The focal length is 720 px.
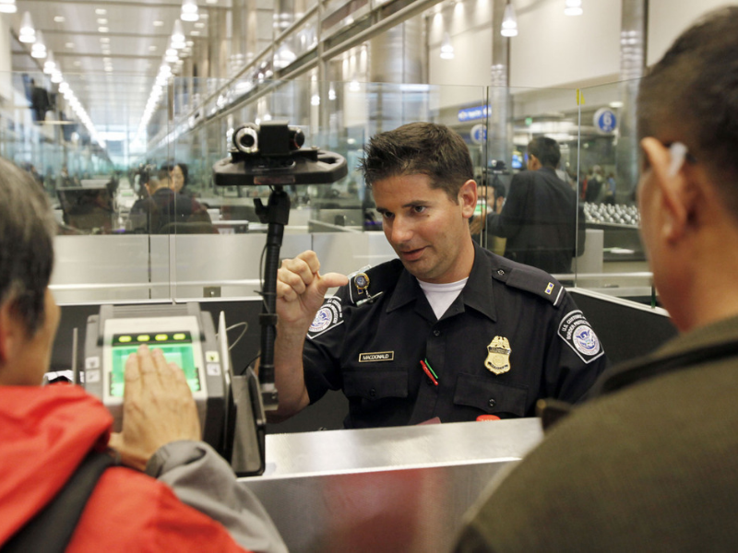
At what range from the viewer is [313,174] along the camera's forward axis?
104cm

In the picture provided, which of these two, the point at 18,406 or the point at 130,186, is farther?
the point at 130,186

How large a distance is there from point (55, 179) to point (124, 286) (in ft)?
2.46

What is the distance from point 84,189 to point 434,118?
2.28 m

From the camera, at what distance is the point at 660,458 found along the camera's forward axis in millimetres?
440

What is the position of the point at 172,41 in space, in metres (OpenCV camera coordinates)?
(-3.11, -3.74, 11.42)

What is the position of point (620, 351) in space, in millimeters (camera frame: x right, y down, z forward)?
(1239, 371, 3553)

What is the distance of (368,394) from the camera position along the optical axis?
5.70ft

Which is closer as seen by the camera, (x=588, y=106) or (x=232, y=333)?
(x=232, y=333)

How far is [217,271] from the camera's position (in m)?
4.45

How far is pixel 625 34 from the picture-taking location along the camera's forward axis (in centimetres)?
697

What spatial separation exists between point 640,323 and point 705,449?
10.4 feet

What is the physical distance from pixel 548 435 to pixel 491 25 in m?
10.4

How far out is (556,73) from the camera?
8859 mm

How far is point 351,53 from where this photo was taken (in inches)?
401

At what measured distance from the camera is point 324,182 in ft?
3.45

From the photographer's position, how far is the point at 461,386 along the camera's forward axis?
65.9 inches

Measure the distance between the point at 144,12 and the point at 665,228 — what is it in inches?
504

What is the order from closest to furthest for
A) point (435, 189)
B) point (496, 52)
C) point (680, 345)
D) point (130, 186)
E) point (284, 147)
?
point (680, 345), point (284, 147), point (435, 189), point (130, 186), point (496, 52)

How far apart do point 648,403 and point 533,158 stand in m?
4.69

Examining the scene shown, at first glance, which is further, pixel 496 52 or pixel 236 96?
pixel 496 52

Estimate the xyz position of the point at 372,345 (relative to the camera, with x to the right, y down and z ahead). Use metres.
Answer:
(0.01, 0.17, 1.79)

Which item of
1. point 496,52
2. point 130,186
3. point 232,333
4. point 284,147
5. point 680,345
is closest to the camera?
point 680,345
